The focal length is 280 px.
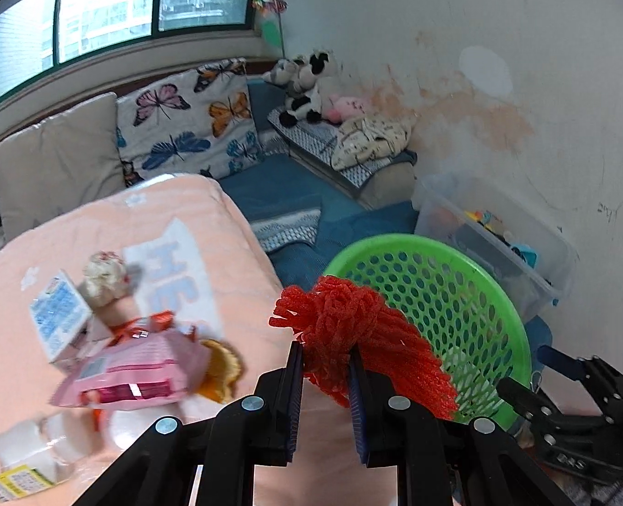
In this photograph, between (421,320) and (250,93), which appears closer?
(421,320)

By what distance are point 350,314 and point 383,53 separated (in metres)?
1.15

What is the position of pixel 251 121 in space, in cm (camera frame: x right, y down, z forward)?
(-25.8, -57.0, 110.7)

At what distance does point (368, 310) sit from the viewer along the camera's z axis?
12.7 cm

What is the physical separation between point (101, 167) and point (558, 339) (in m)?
1.69

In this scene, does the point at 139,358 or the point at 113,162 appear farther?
the point at 113,162

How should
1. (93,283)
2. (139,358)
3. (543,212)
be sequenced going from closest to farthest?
(139,358) < (93,283) < (543,212)

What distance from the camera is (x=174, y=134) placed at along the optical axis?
2.936 ft

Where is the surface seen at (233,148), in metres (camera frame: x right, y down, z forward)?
(-0.317, -0.431, 1.066)

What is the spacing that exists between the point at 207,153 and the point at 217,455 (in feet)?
3.64

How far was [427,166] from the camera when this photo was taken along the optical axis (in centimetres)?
93.7

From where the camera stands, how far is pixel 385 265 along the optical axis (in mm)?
366

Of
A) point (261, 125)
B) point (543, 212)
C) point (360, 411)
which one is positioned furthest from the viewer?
point (261, 125)

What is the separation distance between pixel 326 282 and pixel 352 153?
2.720 ft

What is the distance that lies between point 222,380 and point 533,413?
22.8 centimetres

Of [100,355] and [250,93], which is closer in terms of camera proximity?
[100,355]

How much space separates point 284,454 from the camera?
0.06 metres

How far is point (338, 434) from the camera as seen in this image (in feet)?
0.60

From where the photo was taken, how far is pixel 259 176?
43.37 inches

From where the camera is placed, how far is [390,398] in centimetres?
7.5

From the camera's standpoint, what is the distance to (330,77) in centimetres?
103.9

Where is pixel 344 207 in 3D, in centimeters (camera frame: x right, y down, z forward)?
(11.4, -16.0, 97.1)

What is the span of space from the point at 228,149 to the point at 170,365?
1.06 meters
